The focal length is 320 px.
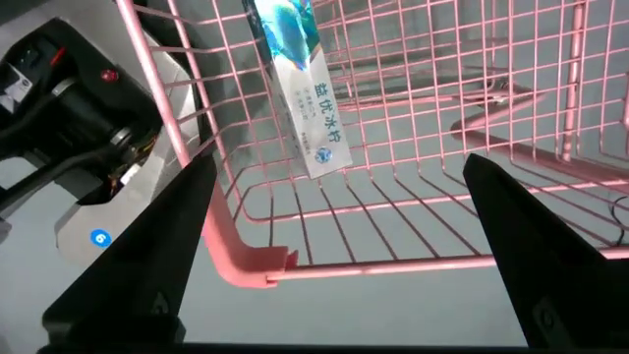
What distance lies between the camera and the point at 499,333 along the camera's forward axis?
3.705 ft

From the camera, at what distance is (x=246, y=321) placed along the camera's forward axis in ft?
3.907

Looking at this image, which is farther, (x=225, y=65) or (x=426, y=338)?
(x=426, y=338)

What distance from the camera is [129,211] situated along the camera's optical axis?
0.770 m

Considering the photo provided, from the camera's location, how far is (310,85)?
0.835 feet

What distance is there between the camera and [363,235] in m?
1.031

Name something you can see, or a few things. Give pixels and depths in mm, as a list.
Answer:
- box (305, 80): 253 mm

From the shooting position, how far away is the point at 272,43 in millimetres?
242

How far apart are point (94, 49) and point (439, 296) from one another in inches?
45.63

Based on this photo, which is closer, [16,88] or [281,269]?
[281,269]

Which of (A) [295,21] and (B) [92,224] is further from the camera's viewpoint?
(B) [92,224]

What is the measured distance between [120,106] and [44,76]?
0.158m

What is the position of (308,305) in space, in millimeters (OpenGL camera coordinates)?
(-9, -444, -1133)

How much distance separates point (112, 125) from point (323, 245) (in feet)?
2.241

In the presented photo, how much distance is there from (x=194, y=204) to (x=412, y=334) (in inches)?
49.52

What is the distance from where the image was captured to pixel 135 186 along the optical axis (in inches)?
29.45

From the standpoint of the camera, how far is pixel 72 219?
2.444 ft

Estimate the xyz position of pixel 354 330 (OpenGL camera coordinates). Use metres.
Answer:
(0.158, -0.551, -1.170)
